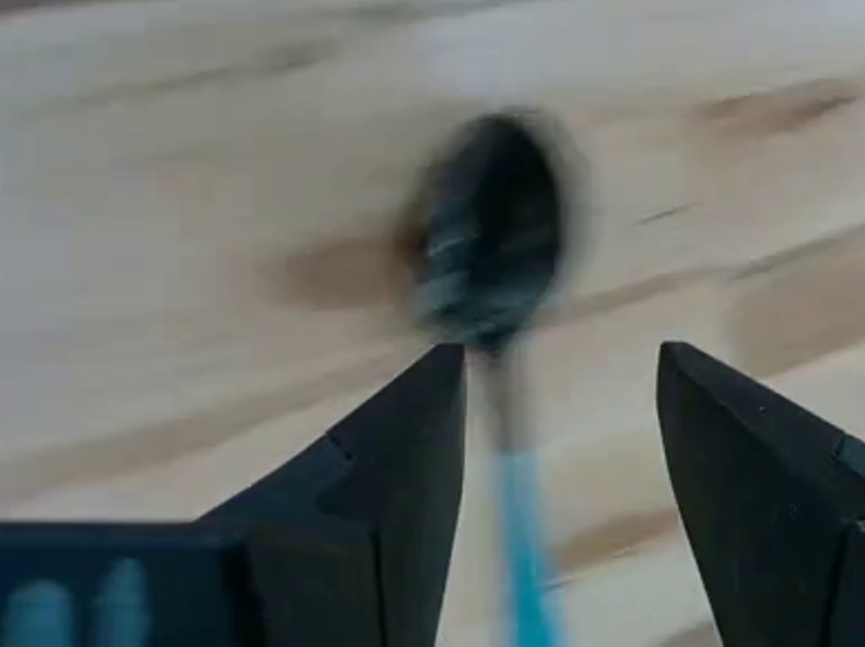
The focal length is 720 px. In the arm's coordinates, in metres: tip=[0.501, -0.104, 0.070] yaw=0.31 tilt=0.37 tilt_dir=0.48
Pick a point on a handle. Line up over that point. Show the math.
Handle: pixel (512, 492)
Going straight down, the gripper lands at: (452, 265)
Offset right in the image ≈ 0.020 m
Offset up in the image ≈ -0.073 m
Image right, in the arm's axes = (cos(yaw), sin(yaw)) = (cos(0.31), sin(0.31)) = (0.952, 0.305)
Image up, in the arm's axes = (-sin(yaw), cos(yaw)) = (-0.305, 0.952)
Move = offset right * image right + offset up * image up = 0.020 * (0.952, 0.305) + (-0.073) * (-0.305, 0.952) = (0.041, -0.063) m
Target = tip + move = (0.501, -0.104) + (0.041, -0.063) = (0.542, -0.167) m
Distance to move = sqrt(0.041^2 + (-0.063)^2) = 0.075 m
Lined up before moving (within 0.02 m)? 0.075 >= 0.02, so no
